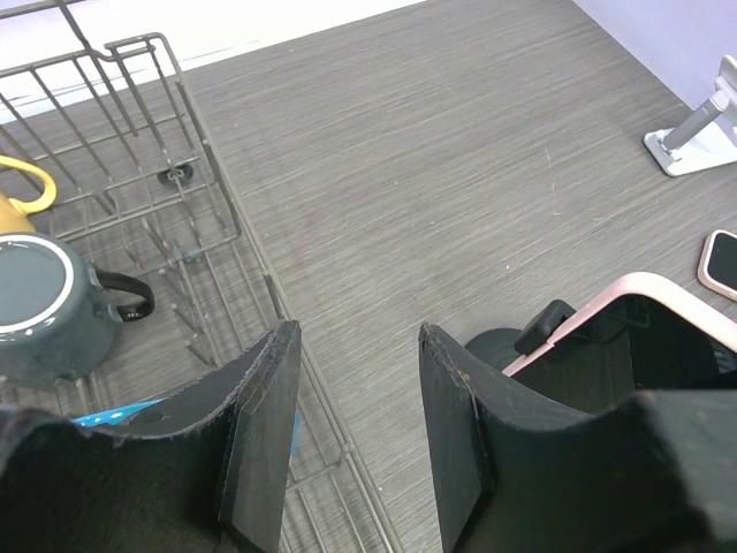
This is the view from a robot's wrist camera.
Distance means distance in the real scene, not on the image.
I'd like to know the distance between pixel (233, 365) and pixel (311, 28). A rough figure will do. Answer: 64 centimeters
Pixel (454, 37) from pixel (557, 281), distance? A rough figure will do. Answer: 38 centimeters
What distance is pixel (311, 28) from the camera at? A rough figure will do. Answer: 62 centimeters
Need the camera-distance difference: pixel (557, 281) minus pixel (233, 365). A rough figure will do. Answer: 36 centimeters
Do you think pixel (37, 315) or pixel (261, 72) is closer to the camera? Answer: Pixel (37, 315)
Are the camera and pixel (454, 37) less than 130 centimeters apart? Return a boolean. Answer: True
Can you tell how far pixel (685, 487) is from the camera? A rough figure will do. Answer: 3 centimeters
